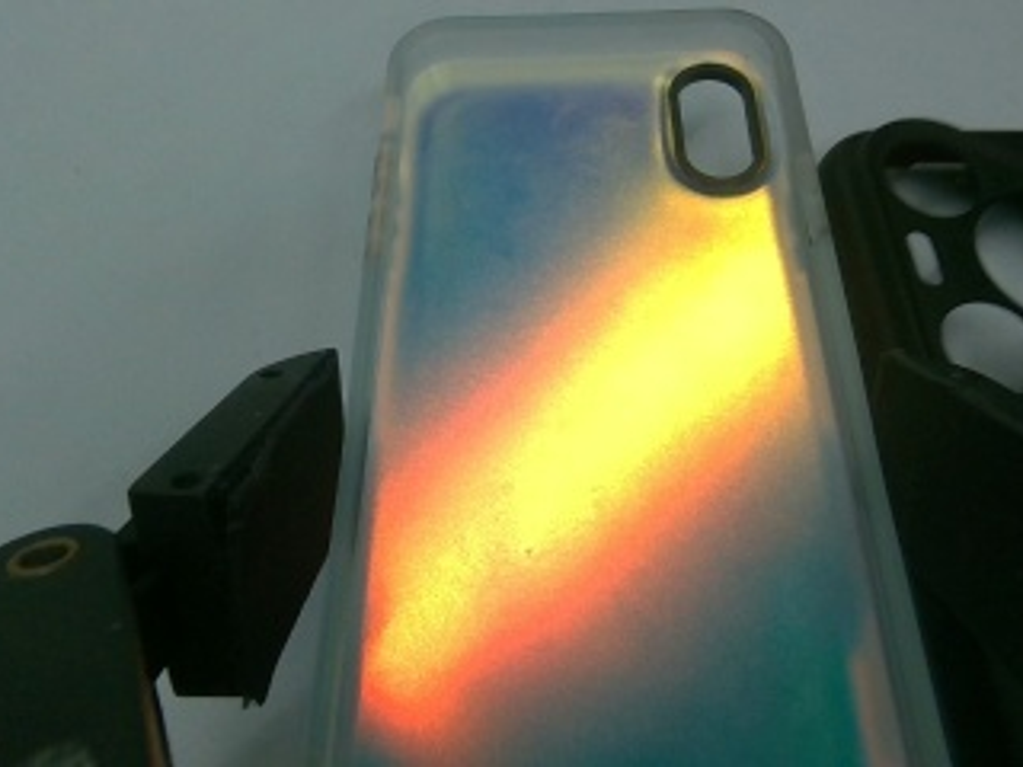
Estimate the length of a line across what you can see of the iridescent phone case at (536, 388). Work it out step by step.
Real size ~ 6.9 cm
Opposite edges: (353, 388), (858, 388)
Size in pixels = 858 - 353 = 505 px
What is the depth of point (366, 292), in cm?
10.5
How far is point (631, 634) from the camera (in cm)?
8.3
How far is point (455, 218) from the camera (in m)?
0.108
